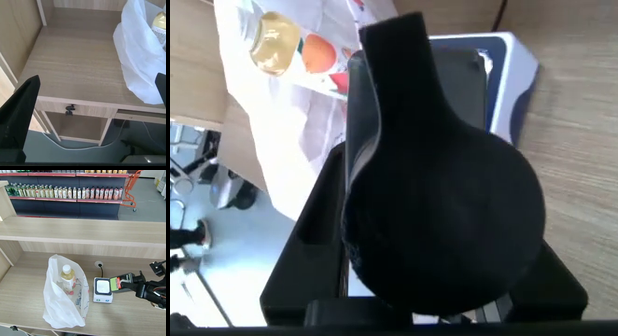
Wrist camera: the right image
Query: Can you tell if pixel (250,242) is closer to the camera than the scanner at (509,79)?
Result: nope
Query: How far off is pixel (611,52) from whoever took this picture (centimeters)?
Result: Estimated at 25 centimeters.
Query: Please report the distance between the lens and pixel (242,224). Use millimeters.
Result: I'd say 2012 millimeters.
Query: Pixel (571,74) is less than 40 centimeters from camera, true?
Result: yep
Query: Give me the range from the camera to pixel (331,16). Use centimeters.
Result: The depth is 41 centimeters.
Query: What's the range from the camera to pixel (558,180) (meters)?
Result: The depth is 0.26 meters.
